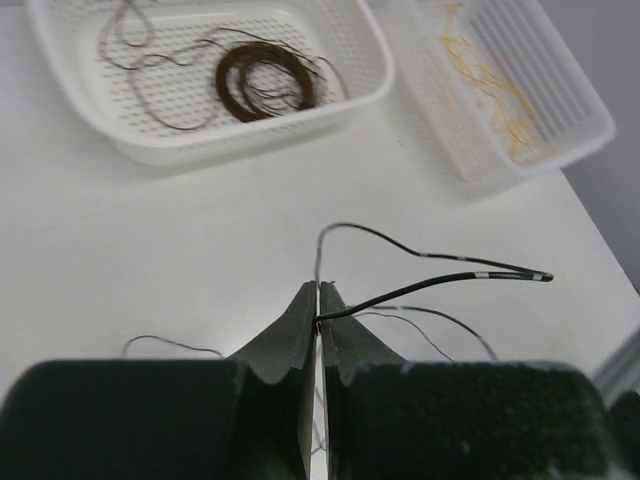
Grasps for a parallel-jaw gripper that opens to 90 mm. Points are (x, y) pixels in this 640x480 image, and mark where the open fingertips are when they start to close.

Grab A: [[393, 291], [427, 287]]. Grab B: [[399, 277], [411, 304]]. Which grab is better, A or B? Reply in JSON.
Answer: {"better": "B", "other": "too_narrow"}

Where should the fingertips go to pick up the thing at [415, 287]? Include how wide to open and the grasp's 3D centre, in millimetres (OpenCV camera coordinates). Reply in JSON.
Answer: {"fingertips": [[395, 280], [405, 304]], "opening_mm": 31, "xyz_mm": [94, 56, 475]}

